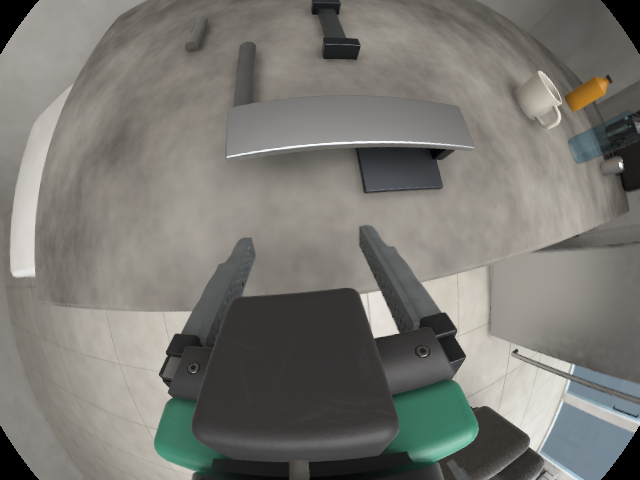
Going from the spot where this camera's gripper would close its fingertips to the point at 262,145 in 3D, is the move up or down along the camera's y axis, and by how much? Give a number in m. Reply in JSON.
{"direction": "up", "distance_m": 0.070}

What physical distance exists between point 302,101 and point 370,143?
64mm

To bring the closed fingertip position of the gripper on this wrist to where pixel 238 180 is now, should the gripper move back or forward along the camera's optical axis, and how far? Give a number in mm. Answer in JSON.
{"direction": "forward", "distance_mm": 54}

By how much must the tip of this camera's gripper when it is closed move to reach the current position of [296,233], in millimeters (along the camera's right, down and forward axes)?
(-13, -7, 53)

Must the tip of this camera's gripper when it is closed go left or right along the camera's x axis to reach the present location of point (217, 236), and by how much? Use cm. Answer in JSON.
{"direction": "left", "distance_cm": 9.6}

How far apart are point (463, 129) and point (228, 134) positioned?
20.9 cm

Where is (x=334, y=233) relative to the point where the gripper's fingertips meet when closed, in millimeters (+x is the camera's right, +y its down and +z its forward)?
(25, -8, 56)

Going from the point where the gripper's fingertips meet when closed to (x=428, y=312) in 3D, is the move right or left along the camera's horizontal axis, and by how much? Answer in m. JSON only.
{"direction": "right", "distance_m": 0.054}

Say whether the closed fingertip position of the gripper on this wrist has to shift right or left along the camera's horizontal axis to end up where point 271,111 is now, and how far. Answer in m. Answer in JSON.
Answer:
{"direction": "left", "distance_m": 0.027}

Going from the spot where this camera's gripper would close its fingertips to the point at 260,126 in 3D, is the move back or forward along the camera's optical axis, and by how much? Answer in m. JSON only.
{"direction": "back", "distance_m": 0.018}

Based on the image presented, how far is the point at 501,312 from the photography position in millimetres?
1065

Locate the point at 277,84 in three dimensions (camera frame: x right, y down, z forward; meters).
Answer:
(-0.055, -0.200, 0.235)

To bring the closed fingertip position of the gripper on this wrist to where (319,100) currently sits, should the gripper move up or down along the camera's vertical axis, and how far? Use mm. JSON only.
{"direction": "up", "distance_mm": 113}

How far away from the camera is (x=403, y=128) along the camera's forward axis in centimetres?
15.8

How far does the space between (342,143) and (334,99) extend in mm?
43

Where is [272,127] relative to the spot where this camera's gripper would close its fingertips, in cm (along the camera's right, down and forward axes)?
(-2.5, -8.6, -1.8)

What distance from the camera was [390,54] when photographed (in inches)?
9.95

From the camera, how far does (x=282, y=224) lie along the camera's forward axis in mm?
221

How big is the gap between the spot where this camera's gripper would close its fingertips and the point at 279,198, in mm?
77

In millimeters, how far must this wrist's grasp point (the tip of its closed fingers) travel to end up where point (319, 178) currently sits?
89
